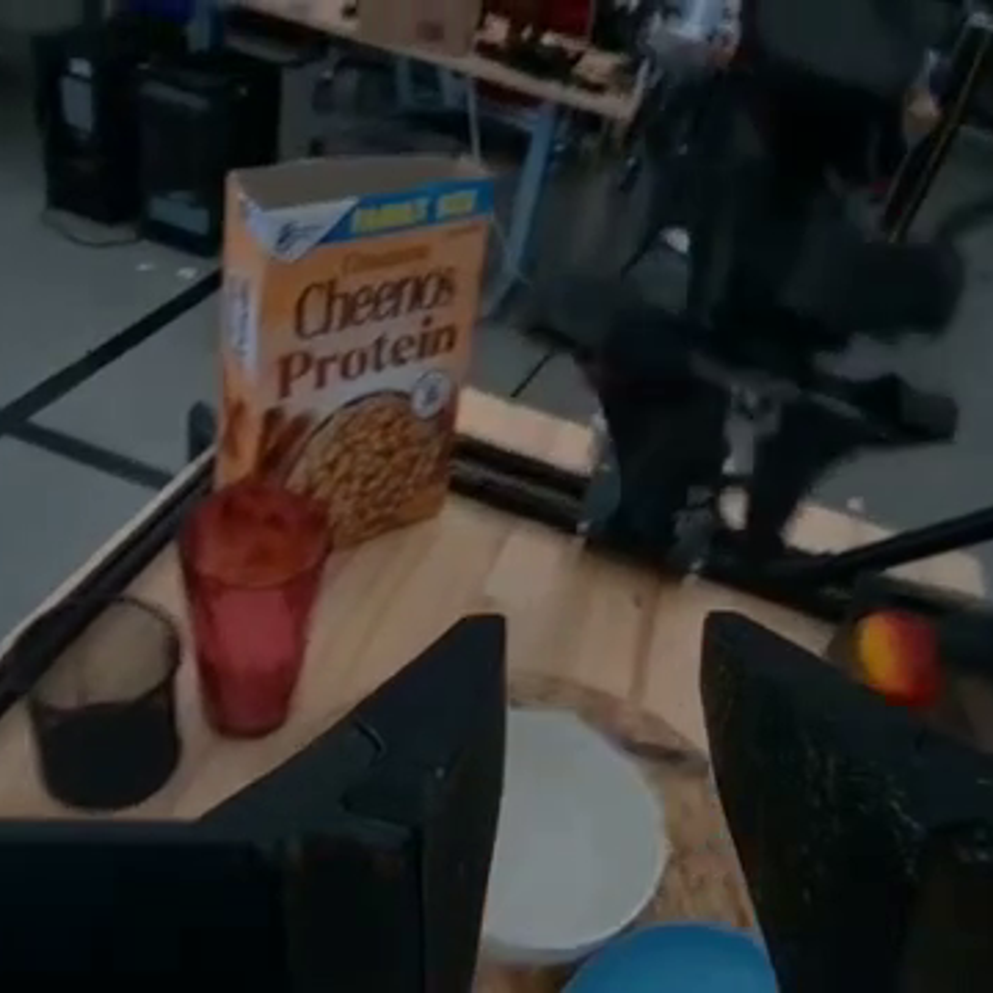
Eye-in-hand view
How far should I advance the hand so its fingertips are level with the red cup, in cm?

around 35.8 cm

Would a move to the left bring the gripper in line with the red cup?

yes

